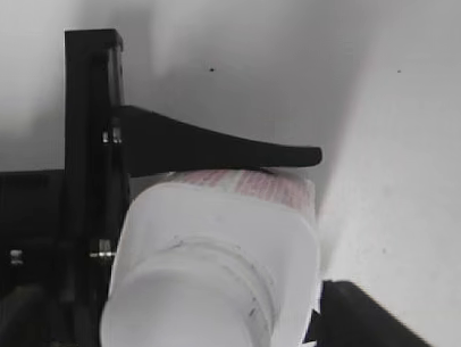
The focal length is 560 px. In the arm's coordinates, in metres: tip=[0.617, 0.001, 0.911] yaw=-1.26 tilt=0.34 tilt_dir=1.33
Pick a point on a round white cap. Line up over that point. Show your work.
Round white cap: at (184, 331)
Spot straight below the gripper: (192, 312)
Offset right in the image ≈ -0.002 m
Offset up in the image ≈ -0.005 m
Image right, in the arm's axes = (cos(yaw), sin(yaw)) = (cos(-1.26), sin(-1.26)) = (0.306, -0.952)
Image up, in the arm's axes = (-sin(yaw), cos(yaw)) = (0.952, 0.306)
Move = offset right · image right + offset up · image up = -0.002 · (0.306, -0.952) + (-0.005) · (0.952, 0.306) = (-0.005, 0.000) m
Target = tip + move = (0.617, 0.001) + (-0.005, 0.000) = (0.612, 0.001) m
Length of the move = √((-0.005)² + 0.000²) = 0.005 m
Lined up already (within 0.02 m)? 0.005 < 0.02, so yes
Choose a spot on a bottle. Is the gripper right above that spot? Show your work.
Bottle: at (215, 284)
Spot straight below the gripper: (192, 312)
Offset right in the image ≈ 0.004 m
Offset up in the image ≈ 0.007 m
Image right, in the arm's axes = (cos(yaw), sin(yaw)) = (cos(-1.26), sin(-1.26)) = (0.306, -0.952)
Image up, in the arm's axes = (-sin(yaw), cos(yaw)) = (0.952, 0.306)
Move = offset right · image right + offset up · image up = 0.004 · (0.306, -0.952) + 0.007 · (0.952, 0.306) = (0.008, -0.002) m
Target = tip + move = (0.617, 0.001) + (0.008, -0.002) = (0.625, -0.001) m
Length of the move = √(0.008² + (-0.002)²) = 0.008 m
Lined up (within 0.02 m)? 0.008 < 0.02, so yes
